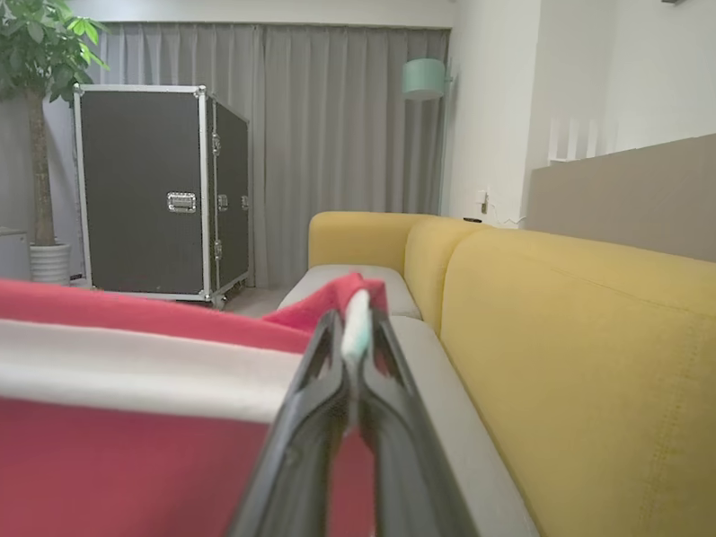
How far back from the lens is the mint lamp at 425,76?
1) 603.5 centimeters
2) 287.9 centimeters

2

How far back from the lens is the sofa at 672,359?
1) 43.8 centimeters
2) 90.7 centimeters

1

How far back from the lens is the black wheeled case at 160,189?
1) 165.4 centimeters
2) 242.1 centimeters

2

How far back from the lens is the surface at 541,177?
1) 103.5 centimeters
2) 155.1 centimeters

2

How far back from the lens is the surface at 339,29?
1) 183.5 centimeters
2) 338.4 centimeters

2

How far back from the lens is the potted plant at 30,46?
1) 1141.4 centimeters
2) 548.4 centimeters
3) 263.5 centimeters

3

